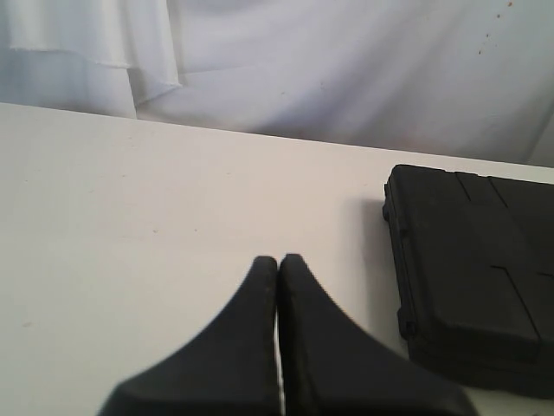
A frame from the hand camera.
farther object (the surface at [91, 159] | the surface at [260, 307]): surface at [91, 159]
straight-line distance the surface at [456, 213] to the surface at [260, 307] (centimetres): 38.3
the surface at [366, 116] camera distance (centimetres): 85.2
